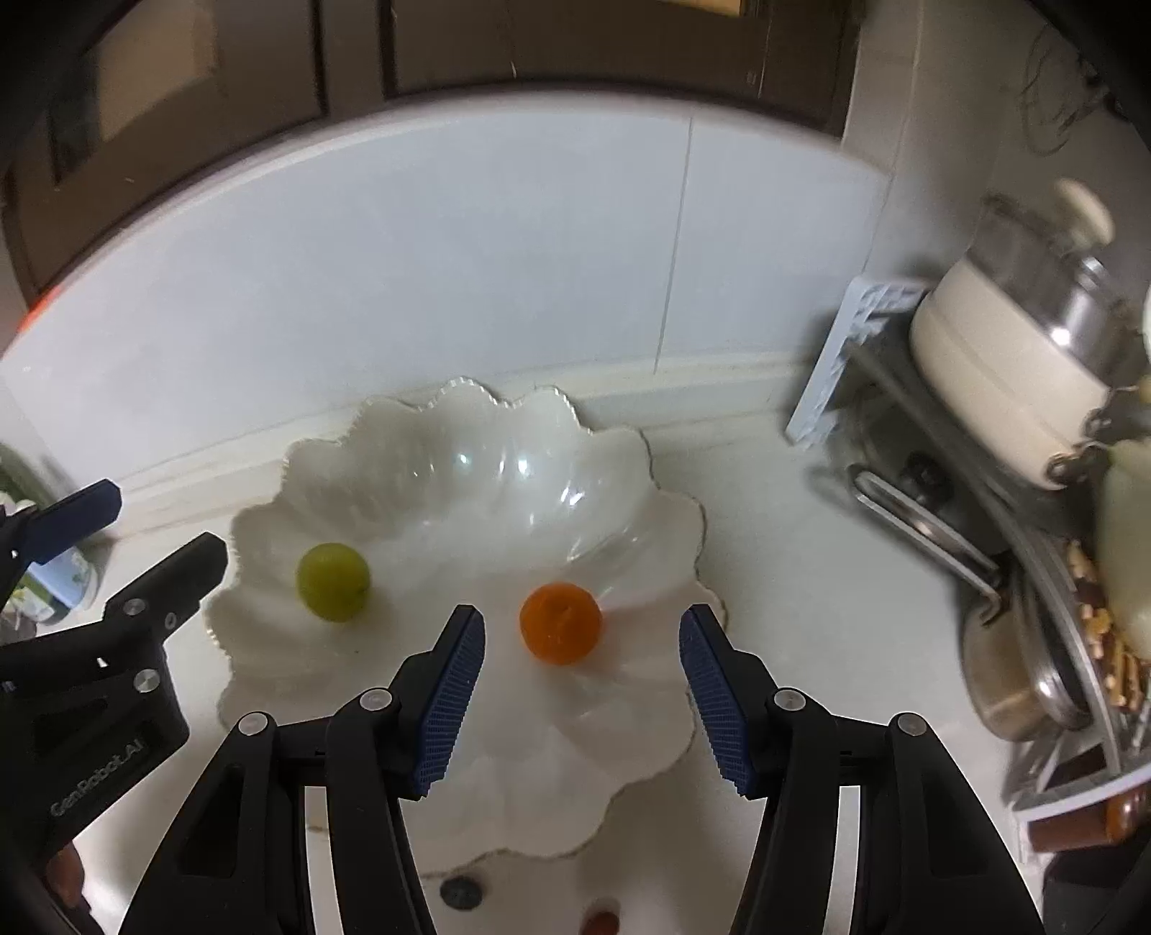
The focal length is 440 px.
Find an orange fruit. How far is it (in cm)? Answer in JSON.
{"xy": [561, 621], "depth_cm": 22.3}
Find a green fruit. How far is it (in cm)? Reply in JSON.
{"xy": [333, 579], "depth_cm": 22.5}
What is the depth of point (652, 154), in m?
0.199
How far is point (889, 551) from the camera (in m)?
0.301
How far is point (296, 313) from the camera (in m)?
0.219
